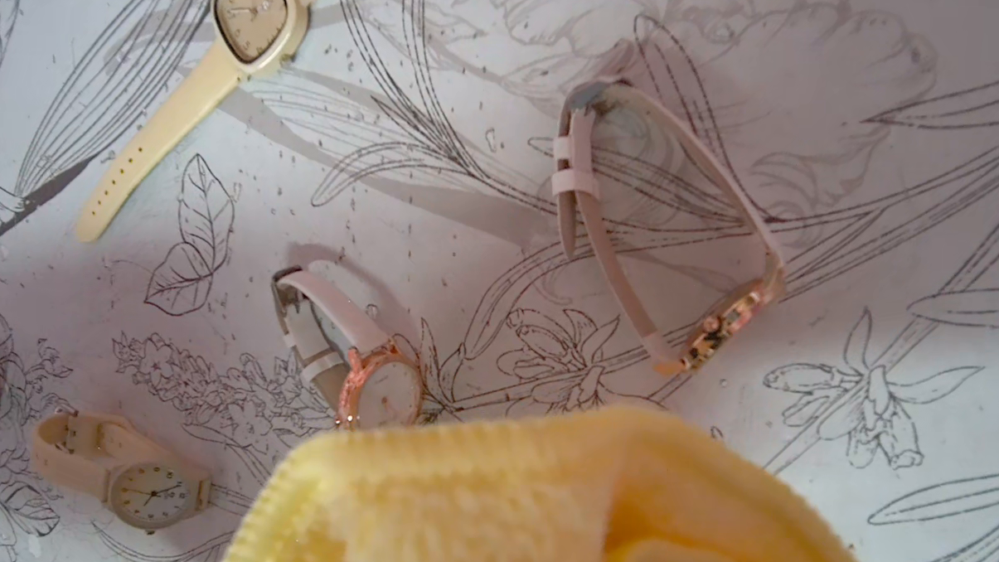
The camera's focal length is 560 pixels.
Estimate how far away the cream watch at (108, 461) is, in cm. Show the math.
Real size ≈ 8.0 cm
Edges: (39, 423), (199, 511)
Size in pixels = √((199 - 39)² + (511 - 423)²) = 183 px
Depth = focal length · real size / size in pixels = 560 · 8.0 / 183 = 24.5 cm
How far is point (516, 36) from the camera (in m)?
0.166
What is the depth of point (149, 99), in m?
0.221
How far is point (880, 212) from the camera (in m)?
0.139
